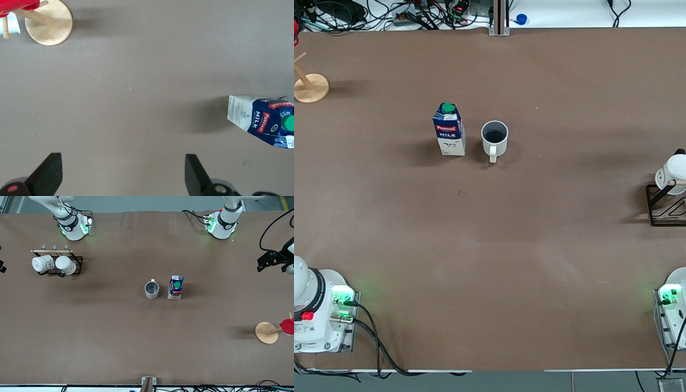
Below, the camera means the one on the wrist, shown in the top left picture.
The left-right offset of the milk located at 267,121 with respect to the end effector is 28 centimetres to the right.
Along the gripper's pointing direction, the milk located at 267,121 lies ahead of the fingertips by 27 centimetres.
